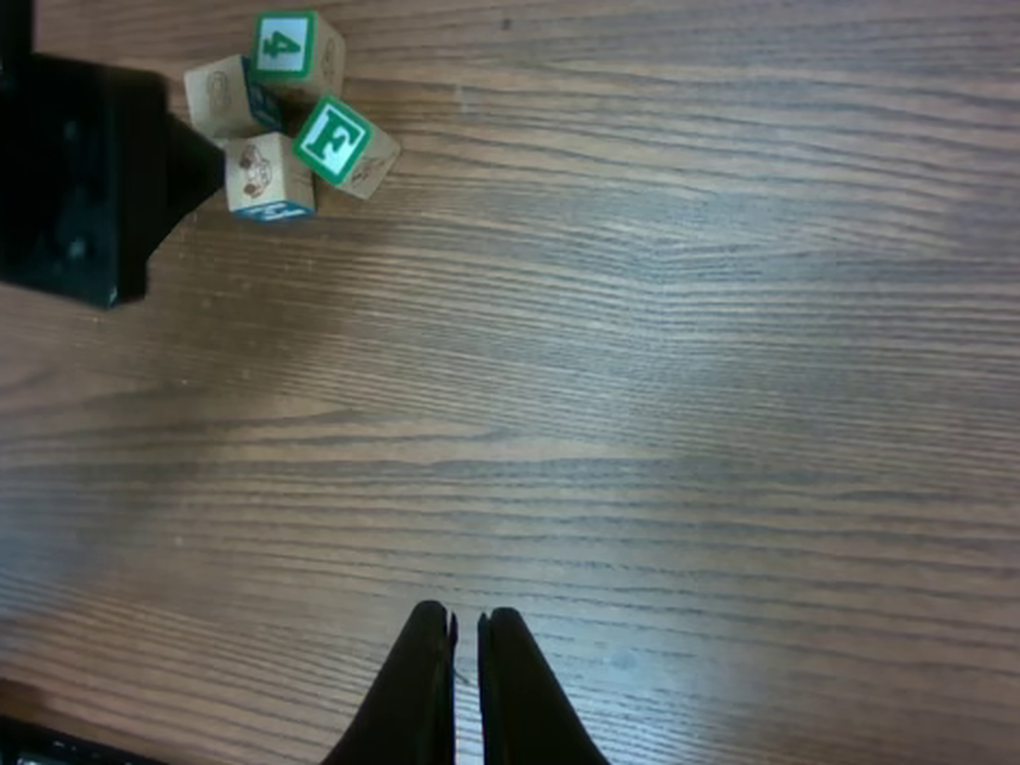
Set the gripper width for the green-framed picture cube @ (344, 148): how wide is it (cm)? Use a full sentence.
The width of the green-framed picture cube @ (344, 148) is 4.0 cm.
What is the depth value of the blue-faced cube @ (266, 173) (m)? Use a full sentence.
The blue-faced cube @ (266, 173) appears at a camera distance of 0.309 m.
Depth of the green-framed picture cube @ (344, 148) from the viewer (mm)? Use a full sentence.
The range from the camera to the green-framed picture cube @ (344, 148) is 298 mm.
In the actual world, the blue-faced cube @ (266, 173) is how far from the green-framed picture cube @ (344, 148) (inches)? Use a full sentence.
The real-world distance between the blue-faced cube @ (266, 173) and the green-framed picture cube @ (344, 148) is approximately 1.5 in.
